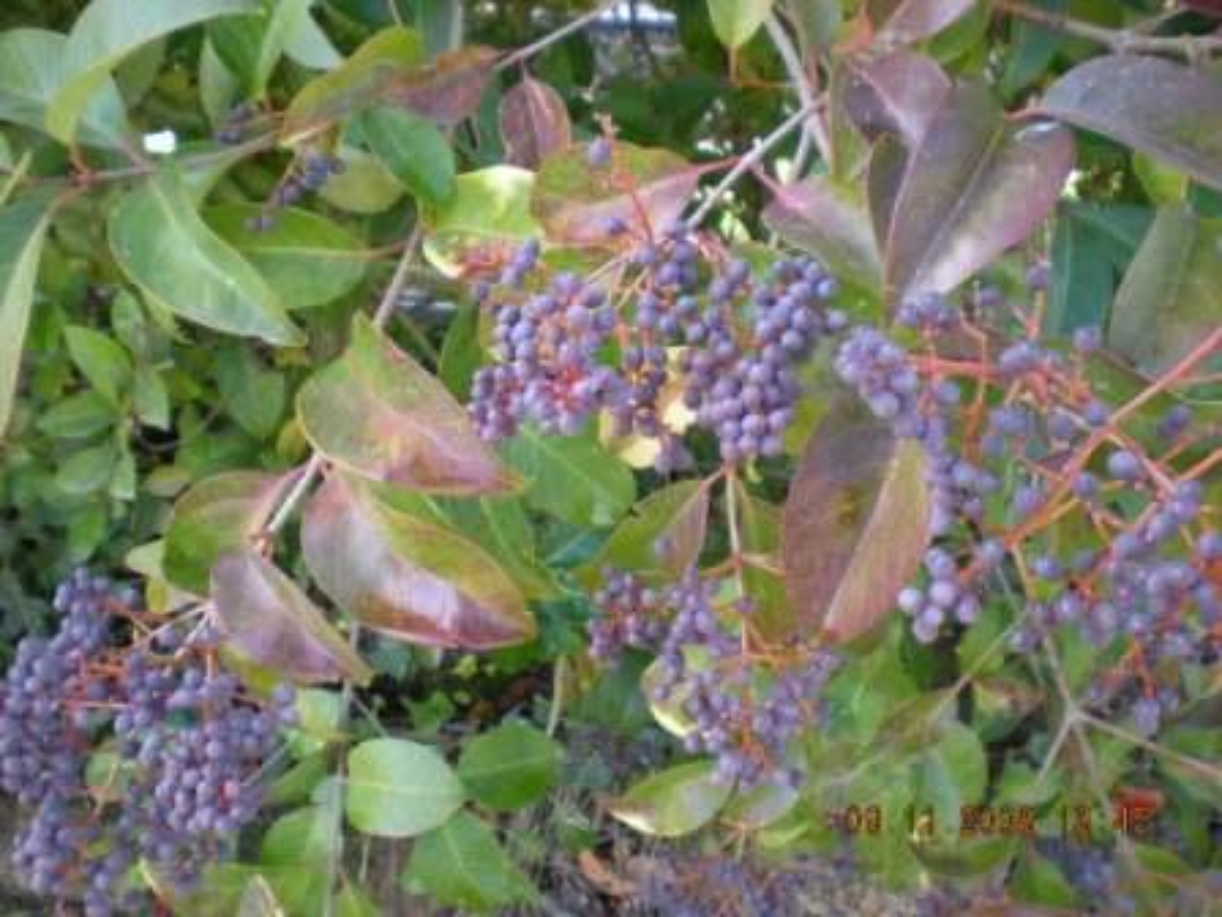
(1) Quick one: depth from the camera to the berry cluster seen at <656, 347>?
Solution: around 56.9 cm
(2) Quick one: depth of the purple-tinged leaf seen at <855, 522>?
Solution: around 54.3 cm
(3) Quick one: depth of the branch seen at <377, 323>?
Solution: around 63.9 cm
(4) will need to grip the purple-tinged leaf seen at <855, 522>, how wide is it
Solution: around 3.5 cm
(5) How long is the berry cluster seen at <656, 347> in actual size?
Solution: around 9.3 cm
